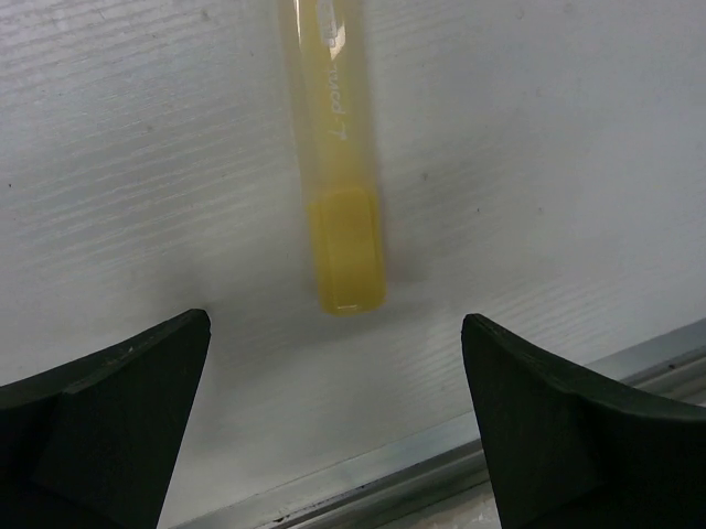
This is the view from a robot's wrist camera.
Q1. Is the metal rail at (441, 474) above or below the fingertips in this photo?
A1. below

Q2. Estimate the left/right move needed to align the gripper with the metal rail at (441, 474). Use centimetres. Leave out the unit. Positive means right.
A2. +5.1

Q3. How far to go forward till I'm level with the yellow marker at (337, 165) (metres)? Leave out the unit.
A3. 0.031

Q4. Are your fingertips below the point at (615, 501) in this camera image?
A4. no

